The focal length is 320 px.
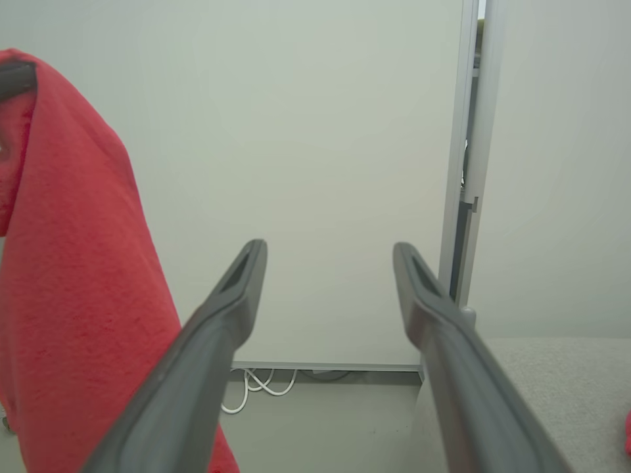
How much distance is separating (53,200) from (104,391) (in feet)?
0.28

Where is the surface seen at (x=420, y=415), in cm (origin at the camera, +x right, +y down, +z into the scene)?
(15.1, 25.9, 45.5)

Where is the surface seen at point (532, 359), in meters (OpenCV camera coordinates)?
(0.274, 0.156, 0.389)

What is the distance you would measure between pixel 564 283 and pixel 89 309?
86.2 cm

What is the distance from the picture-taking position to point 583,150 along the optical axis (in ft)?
1.97

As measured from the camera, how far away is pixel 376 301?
746mm

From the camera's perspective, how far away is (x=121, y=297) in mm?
150

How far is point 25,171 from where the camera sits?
0.14 meters

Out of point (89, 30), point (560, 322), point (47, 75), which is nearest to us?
point (47, 75)

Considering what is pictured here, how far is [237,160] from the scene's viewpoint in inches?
26.76

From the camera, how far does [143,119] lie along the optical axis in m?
0.67

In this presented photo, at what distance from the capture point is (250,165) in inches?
26.79

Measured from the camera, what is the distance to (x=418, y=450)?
1.411ft

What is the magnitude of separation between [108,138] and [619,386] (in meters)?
0.51

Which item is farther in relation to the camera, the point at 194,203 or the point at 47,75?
the point at 194,203

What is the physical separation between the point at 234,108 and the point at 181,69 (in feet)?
0.41

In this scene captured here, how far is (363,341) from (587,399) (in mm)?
506

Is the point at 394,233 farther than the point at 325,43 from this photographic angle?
Yes

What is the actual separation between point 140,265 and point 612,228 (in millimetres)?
869

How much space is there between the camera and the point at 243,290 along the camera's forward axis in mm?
88

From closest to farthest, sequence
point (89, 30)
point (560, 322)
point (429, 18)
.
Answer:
point (429, 18)
point (89, 30)
point (560, 322)

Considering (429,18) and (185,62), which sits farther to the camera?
(185,62)

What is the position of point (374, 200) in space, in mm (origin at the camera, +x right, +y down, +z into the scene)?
(126, -78, 677)
